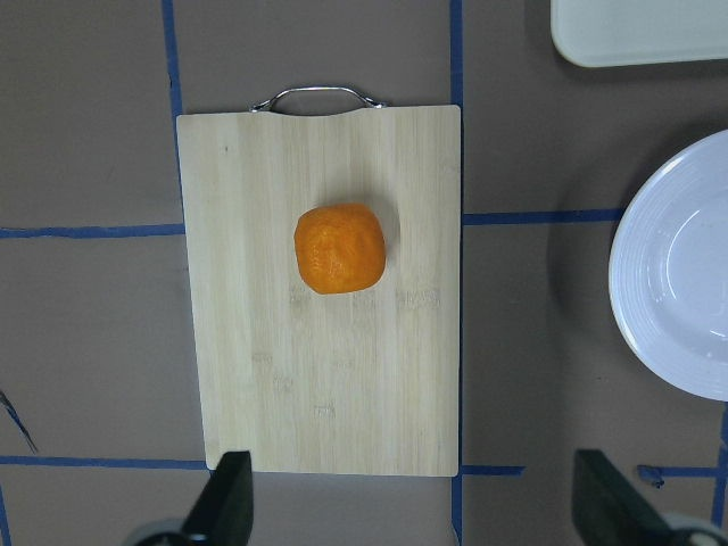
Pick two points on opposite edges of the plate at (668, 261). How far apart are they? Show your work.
Actual span ≈ 18.1 cm
Edges: (668, 162), (668, 381)
Apparent span = 381 − 162 = 219 px
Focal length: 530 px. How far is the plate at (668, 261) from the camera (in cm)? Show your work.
Depth = focal length × actual span / apparent span = 530 × 18.1 / 219 = 43.8 cm
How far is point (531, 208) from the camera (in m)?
0.451
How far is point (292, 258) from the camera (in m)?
0.465
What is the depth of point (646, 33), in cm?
41.3
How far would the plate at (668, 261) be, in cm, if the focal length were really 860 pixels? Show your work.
Depth = focal length × actual span / apparent span = 860 × 18.1 / 219 = 71.1 cm
